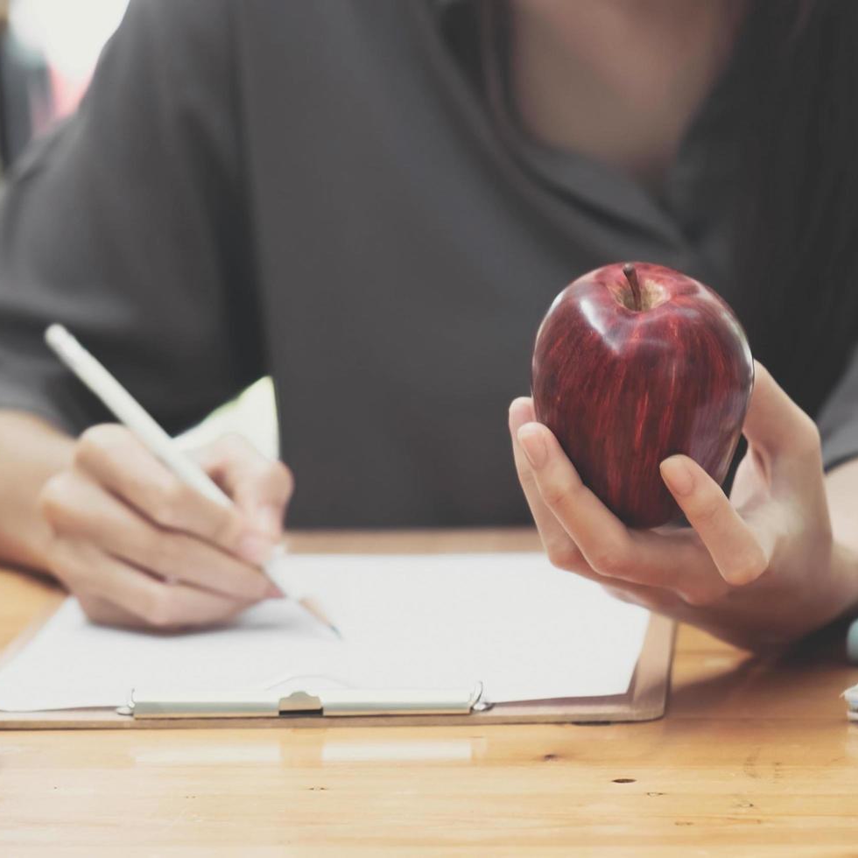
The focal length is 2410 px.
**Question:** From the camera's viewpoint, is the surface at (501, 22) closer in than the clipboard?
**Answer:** no

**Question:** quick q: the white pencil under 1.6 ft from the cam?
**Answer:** no

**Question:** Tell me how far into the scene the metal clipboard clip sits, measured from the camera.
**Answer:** approximately 2.6 ft

